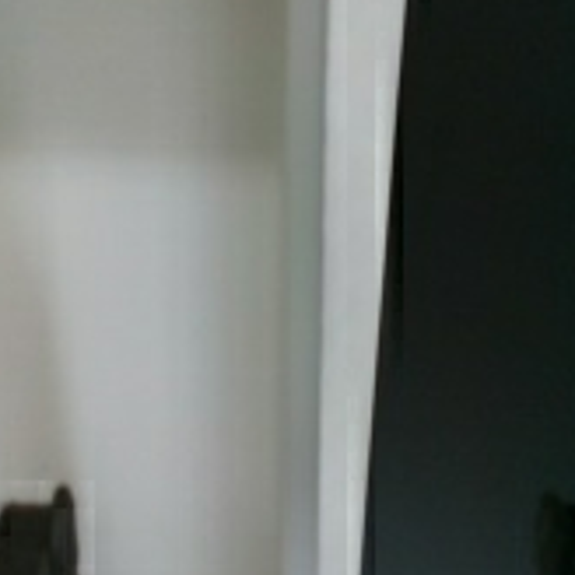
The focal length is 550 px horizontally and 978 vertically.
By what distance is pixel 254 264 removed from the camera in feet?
0.591

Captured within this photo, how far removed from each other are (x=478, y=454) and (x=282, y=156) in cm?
8.9

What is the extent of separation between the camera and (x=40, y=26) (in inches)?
6.64

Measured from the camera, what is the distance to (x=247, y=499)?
0.191 metres

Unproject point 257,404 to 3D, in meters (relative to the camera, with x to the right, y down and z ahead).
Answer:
(-0.010, 0.022, 0.187)

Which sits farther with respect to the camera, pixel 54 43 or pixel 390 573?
pixel 390 573

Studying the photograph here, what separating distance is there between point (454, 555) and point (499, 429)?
29 mm

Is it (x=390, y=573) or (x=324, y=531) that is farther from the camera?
(x=390, y=573)

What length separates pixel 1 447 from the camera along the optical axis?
187 millimetres

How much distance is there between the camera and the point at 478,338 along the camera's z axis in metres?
0.187

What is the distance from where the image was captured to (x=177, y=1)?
0.168 m

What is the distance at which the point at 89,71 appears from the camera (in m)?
0.171

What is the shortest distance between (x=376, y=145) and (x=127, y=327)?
89mm

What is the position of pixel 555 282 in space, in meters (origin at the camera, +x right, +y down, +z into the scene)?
(0.088, -0.001, 0.185)

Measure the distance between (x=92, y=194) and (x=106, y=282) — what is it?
0.66 inches

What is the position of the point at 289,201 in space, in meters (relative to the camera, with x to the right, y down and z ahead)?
(0.001, -0.015, 0.174)

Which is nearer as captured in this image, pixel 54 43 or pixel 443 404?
pixel 54 43

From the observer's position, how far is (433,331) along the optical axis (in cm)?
18.6

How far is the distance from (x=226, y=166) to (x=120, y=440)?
0.210 feet

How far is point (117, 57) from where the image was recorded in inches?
6.72

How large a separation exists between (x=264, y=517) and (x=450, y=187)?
0.088 meters
